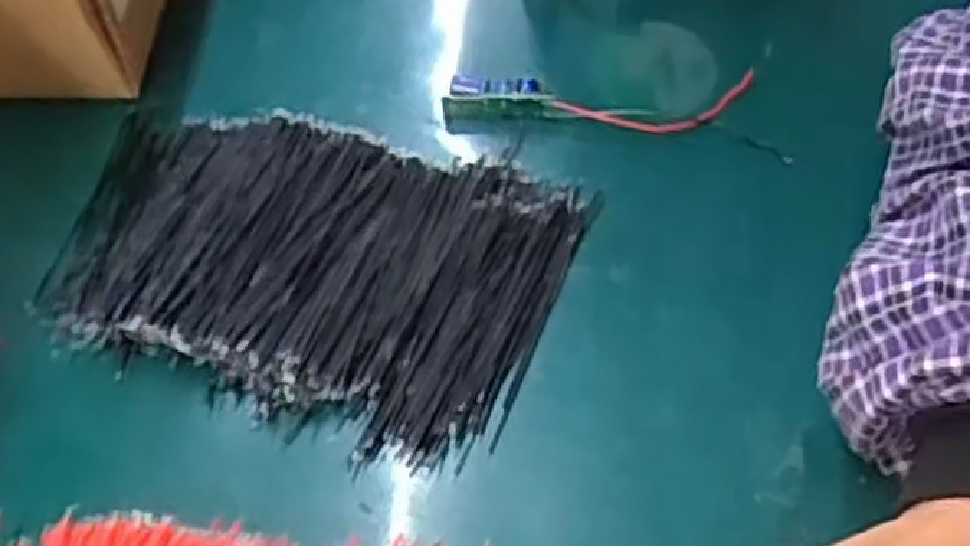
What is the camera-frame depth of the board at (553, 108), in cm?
42.0
